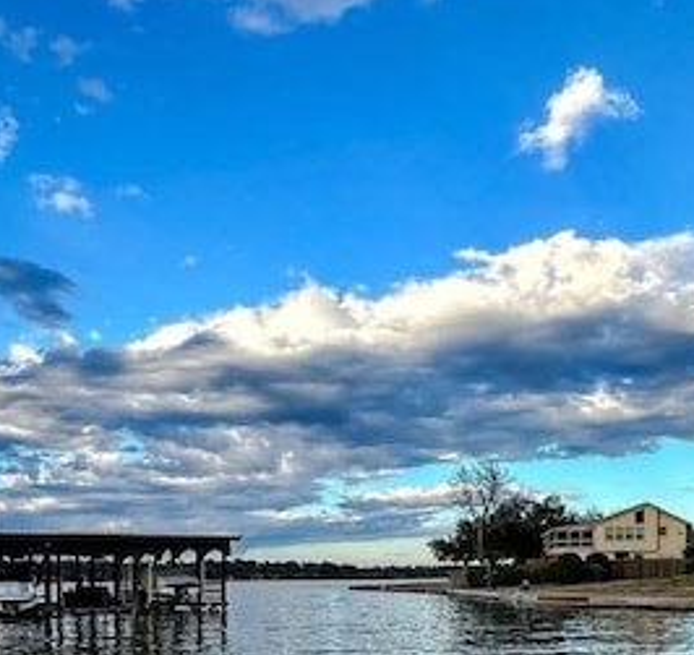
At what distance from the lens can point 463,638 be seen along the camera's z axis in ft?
176

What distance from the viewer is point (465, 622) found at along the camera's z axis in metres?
70.4

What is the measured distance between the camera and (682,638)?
1929 inches

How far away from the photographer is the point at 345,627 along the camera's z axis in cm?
6953

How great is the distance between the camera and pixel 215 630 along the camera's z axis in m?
67.2

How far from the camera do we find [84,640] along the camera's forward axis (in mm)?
58452
